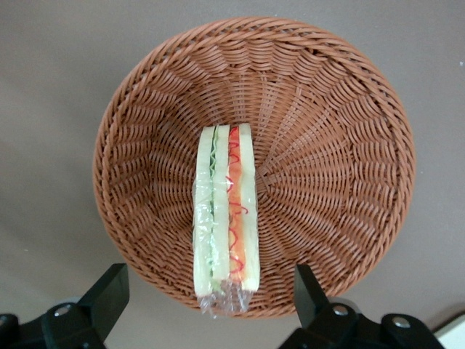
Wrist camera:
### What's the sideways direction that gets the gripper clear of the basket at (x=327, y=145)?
Left

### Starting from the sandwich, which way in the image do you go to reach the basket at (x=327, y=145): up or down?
Up

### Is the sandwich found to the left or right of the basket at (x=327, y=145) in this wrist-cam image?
Left

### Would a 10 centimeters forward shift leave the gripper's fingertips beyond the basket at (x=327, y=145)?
No

